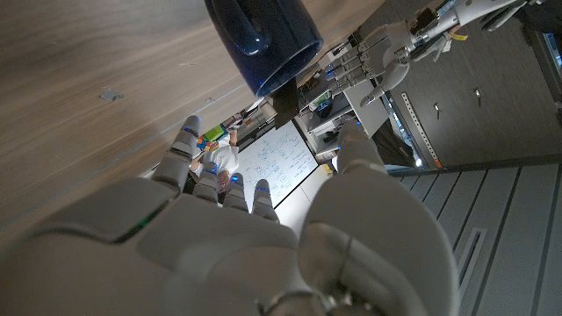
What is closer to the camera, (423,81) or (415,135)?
(423,81)

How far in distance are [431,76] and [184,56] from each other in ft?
7.76

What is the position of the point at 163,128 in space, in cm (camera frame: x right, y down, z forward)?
(-24.5, -6.8, 42.0)

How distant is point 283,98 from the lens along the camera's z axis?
1.17 m

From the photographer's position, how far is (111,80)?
8.27 inches

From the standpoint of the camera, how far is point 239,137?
6.958 ft

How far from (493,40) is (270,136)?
6.666 ft

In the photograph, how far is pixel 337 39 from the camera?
2.617 feet

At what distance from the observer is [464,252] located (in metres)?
1.37

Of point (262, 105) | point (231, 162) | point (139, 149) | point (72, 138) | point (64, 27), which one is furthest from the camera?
point (231, 162)

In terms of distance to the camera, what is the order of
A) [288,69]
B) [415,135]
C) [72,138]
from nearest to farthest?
[288,69], [72,138], [415,135]

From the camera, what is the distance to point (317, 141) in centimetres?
266.1

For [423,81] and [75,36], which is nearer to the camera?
[75,36]

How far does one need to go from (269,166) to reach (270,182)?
0.18m

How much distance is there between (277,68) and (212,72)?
0.23 m

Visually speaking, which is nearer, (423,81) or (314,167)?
(423,81)

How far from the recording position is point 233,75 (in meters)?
0.42

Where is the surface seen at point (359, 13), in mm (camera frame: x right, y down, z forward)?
(288, -482, 680)

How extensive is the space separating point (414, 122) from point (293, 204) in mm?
1678

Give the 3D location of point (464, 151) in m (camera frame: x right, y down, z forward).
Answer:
(1.898, -0.107, 1.976)

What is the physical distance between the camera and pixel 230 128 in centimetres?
105.0

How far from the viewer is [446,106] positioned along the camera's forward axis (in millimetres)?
1903

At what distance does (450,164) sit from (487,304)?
4.700 feet
